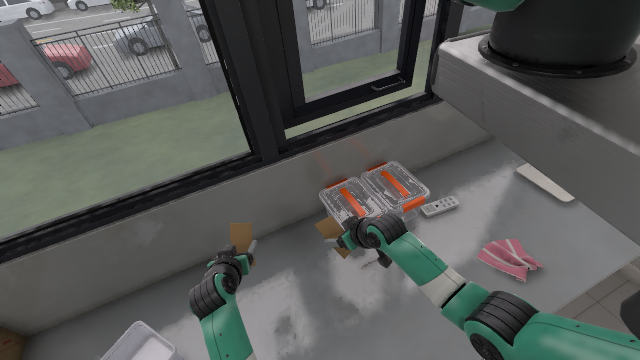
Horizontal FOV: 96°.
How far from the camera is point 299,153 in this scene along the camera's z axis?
0.973 meters

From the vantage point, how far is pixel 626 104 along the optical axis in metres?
0.083

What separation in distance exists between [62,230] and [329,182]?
82.1 centimetres

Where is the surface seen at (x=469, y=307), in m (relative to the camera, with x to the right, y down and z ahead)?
(0.225, 0.192, 0.433)

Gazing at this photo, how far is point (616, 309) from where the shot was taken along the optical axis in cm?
158.8

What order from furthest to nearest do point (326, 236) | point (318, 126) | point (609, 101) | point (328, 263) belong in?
point (318, 126), point (328, 263), point (326, 236), point (609, 101)

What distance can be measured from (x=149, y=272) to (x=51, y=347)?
34.2cm

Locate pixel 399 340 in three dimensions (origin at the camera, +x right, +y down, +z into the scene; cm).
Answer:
(22.6, 45.7, 81.9)

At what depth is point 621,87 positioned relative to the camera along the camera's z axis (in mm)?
89

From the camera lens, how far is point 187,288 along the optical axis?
1.003 meters

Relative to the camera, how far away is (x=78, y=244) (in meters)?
0.815

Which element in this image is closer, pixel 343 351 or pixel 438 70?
pixel 438 70

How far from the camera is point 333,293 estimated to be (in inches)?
36.88

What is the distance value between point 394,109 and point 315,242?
0.576 m

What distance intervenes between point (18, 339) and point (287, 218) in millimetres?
920

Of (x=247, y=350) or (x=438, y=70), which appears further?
(x=247, y=350)

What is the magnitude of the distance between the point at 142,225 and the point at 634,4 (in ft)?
3.349

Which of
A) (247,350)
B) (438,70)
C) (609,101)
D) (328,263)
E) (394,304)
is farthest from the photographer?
(328,263)

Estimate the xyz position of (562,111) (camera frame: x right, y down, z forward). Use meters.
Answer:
(0.072, -0.020, 0.086)

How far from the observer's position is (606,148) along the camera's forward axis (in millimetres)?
77

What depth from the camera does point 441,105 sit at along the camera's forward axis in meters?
1.115
